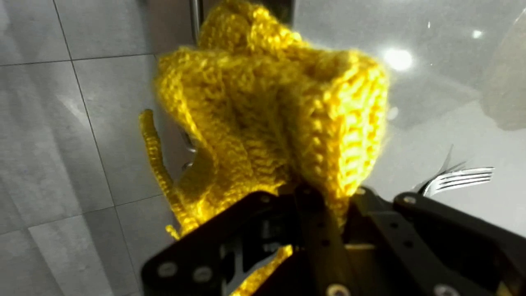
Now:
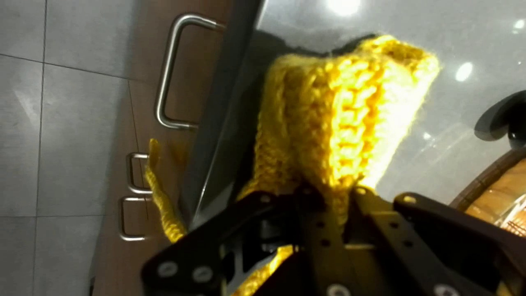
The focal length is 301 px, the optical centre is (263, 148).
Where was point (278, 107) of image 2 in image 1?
moved
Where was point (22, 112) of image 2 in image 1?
[70, 114]
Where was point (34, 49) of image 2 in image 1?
[59, 49]
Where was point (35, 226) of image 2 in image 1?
[117, 215]
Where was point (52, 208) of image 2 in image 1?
[126, 196]
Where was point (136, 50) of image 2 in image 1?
[151, 20]
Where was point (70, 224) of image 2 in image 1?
[146, 206]
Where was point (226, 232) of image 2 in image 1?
on the gripper
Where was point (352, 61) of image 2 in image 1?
moved
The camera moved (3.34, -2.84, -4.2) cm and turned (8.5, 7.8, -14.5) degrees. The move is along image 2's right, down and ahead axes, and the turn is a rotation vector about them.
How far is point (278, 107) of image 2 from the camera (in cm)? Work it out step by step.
Match in image 1: it moved, so can't triangulate
Estimated depth ≈ 13.7 cm
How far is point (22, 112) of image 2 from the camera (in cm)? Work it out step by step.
Match in image 1: (70, 114)
Lens distortion: small
Corrected for the turn = (70, 114) rotated by (-8.5, -7.8, 14.5) degrees = (22, 101)
Shift in y = 101 − 112 = -11 px
Pixels from centre = 101 − 148 = -47 px
Depth = (focal length × move down − pixels from centre × move ahead) ÷ shift = (301 × (-2.84) − (-47) × (-4.2)) ÷ (-11) = (-854.84 − 197.4) ÷ (-11) = -1052.24 ÷ (-11) = 95.7 cm
